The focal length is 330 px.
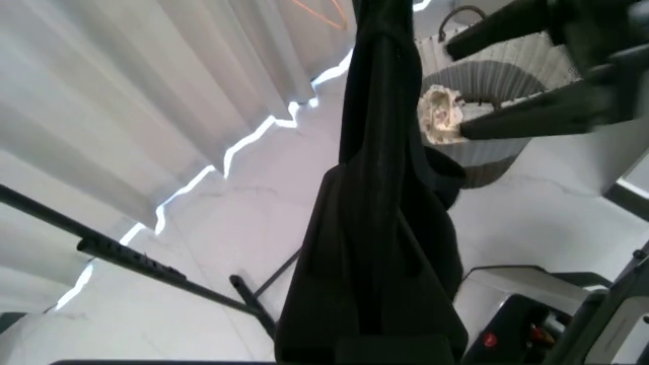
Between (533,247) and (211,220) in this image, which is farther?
(211,220)

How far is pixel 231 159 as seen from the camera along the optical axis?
5.234ft

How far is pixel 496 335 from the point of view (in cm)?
75.2

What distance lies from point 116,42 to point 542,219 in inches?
59.22

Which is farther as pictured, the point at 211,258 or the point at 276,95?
the point at 276,95

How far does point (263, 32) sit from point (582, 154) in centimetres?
129.0

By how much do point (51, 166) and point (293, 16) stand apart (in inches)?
42.40

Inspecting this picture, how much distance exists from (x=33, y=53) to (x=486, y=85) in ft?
4.63

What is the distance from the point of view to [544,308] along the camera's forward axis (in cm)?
76.7

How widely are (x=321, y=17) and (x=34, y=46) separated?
1049 millimetres

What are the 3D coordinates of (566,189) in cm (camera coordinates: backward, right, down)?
(-111.5, 83.1, 1.5)

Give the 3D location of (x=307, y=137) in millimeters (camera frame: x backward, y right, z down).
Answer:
(-1548, -71, -222)

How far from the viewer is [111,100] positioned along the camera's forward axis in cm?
113.7

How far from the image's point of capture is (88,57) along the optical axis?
1.02 m

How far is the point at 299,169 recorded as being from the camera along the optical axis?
1.46 metres

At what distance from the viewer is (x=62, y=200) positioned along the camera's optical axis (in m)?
1.21

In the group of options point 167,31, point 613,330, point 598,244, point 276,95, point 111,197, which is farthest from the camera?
point 276,95

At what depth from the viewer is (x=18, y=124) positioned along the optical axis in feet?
3.28

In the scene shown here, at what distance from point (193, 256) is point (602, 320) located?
1329 mm

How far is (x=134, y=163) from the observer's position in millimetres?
1342

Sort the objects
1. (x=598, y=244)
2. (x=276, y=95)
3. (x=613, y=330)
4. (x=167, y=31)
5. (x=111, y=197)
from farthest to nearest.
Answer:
1. (x=276, y=95)
2. (x=111, y=197)
3. (x=167, y=31)
4. (x=598, y=244)
5. (x=613, y=330)

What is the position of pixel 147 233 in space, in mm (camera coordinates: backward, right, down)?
(-1488, -798, 223)

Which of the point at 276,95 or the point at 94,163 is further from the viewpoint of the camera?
the point at 276,95
